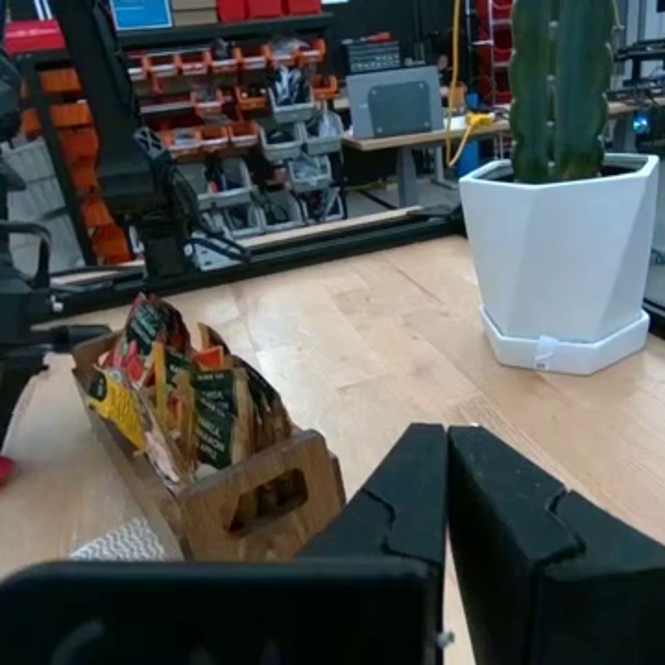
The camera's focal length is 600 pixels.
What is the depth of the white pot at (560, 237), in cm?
42.8
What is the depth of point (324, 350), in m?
0.53
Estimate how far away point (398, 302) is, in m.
0.61
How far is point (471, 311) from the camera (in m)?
0.57
